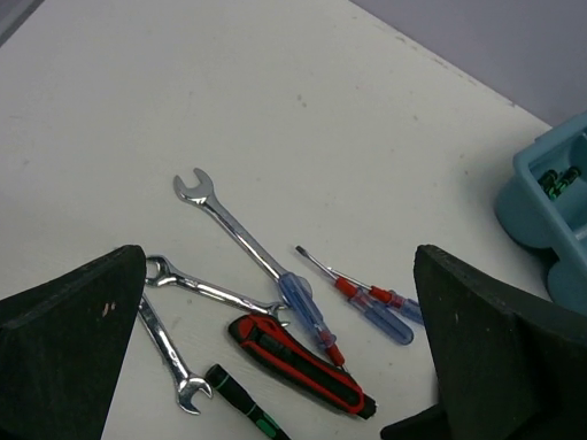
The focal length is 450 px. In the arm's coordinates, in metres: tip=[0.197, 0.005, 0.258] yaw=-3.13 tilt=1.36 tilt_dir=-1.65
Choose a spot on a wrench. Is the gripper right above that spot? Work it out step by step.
Wrench: pixel (190, 383)
Going straight down, the gripper lands at: (163, 357)
Offset right in the picture ≈ 0.024 m
Offset up in the picture ≈ -0.019 m
Picture right, in the arm's axes = (cos(yaw), sin(yaw)) = (cos(-3.13), sin(-3.13)) = (-1.000, -0.012)
Picture up, in the arm's axes = (-sin(yaw), cos(yaw)) = (0.012, -1.000)
Move = offset right × picture right + offset up × picture up = 0.024 × (-1.000, -0.012) + (-0.019) × (0.012, -1.000) = (-0.024, 0.019) m
New position = tip + move = (0.197, 0.005) + (-0.024, 0.019) = (0.173, 0.024) m
Distance to move = √((-0.024)² + 0.019²) = 0.031 m
Lined up (within 0.02 m)? 0.031 ≥ 0.02, so no
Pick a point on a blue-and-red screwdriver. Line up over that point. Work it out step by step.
Blue-and-red screwdriver: pixel (373, 309)
Going straight down, the gripper lands at: (163, 357)
Offset right in the picture ≈ 0.208 m
Offset up in the picture ≈ 0.058 m
Picture right, in the arm's axes = (cos(yaw), sin(yaw)) = (cos(-3.13), sin(-3.13)) = (-1.000, -0.012)
Picture up, in the arm's axes = (-sin(yaw), cos(yaw)) = (0.012, -1.000)
Move = offset right × picture right + offset up × picture up = 0.208 × (-1.000, -0.012) + 0.058 × (0.012, -1.000) = (-0.207, -0.060) m
New position = tip + move = (0.197, 0.005) + (-0.207, -0.060) = (-0.010, -0.055) m
Distance to move = √((-0.207)² + (-0.060)²) = 0.216 m
Lined up to begin with (within 0.02 m)? 0.216 ≥ 0.02, so no
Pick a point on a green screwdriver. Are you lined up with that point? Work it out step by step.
Green screwdriver: pixel (219, 378)
Going straight down, the gripper lands at: (163, 357)
Offset right in the picture ≈ 0.047 m
Offset up in the picture ≈ -0.016 m
Picture right, in the arm's axes = (cos(yaw), sin(yaw)) = (cos(-3.13), sin(-3.13)) = (-1.000, -0.012)
Picture up, in the arm's axes = (-sin(yaw), cos(yaw)) = (0.012, -1.000)
Move = offset right × picture right + offset up × picture up = 0.047 × (-1.000, -0.012) + (-0.016) × (0.012, -1.000) = (-0.047, 0.015) m
New position = tip + move = (0.197, 0.005) + (-0.047, 0.015) = (0.150, 0.020) m
Distance to move = √((-0.047)² + 0.015²) = 0.049 m
Lined up (within 0.02 m)? 0.049 ≥ 0.02, so no
